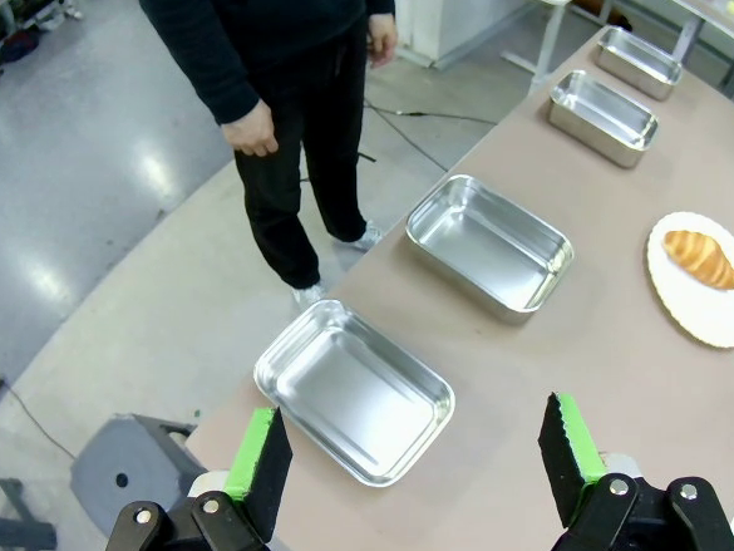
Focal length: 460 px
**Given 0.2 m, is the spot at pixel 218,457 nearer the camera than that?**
No

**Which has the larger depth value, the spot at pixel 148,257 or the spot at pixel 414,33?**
The spot at pixel 414,33 is more distant.

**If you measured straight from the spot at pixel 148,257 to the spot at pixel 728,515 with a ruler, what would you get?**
Roughly 1.88 m.

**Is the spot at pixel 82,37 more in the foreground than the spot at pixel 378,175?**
No

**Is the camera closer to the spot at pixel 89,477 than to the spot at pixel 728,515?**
No

